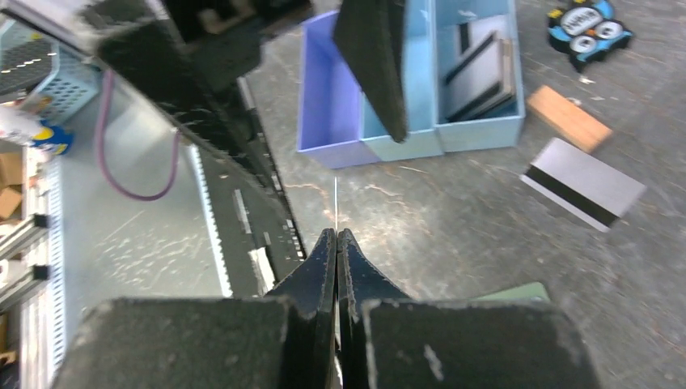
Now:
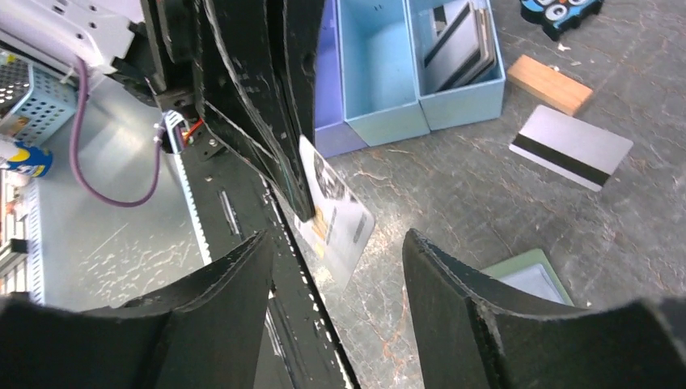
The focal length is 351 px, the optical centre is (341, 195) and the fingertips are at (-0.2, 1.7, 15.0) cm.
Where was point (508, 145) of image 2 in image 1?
[520, 175]
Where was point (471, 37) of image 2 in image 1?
[493, 67]
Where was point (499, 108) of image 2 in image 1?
[515, 138]
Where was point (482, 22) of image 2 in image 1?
[506, 53]
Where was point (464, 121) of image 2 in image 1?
[479, 147]
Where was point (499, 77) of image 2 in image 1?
[517, 113]
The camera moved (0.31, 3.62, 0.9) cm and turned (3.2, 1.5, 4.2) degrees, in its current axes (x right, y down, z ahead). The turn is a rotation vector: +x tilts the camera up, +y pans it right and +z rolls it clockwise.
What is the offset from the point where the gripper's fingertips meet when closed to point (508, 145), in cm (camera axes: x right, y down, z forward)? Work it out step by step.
Same point in image 1: (520, 175)
Lens distortion: small
Corrected for the turn = (520, 175) rotated by (-3.2, -1.5, -4.2) degrees = (507, 182)
Disparity in y = 182 - 145 = 37 px
Pixels from centre = 182 - 195 = -13 px
Depth = (focal length × move down - pixels from centre × move ahead) / disparity = (351 × 3.62 - (-13) × 0.9) / 37 = (1270.62 - (-11.7)) / 37 = 1282.32 / 37 = 34.7 cm
Right of the camera ≈ 16.6 cm
Down from the camera ≈ -5.0 cm
Offset = (right, down, depth) - fingertips = (16.6, -5.0, 34.7) - (-0.2, 1.7, 15.0) = (16.8, -6.7, 19.7) cm
Between the fingers? no
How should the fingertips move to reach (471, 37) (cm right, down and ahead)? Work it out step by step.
Same point in image 1: (493, 67)
Lens distortion: small
Corrected for the turn = (493, 67) rotated by (-3.2, -1.5, -4.2) degrees = (471, 80)
Disparity in y = 80 - 37 = 43 px
Pixels from centre = 80 - 195 = -115 px
Depth = (focal length × move down - pixels from centre × move ahead) / disparity = (351 × 3.62 - (-115) × 0.9) / 43 = (1270.62 - (-103.5)) / 43 = 1374.12 / 43 = 32.0 cm
Right of the camera ≈ 11.9 cm
Down from the camera ≈ -14.5 cm
Offset = (right, down, depth) - fingertips = (11.9, -14.5, 32.0) - (-0.2, 1.7, 15.0) = (12.1, -16.2, 17.0) cm
Between the fingers? no
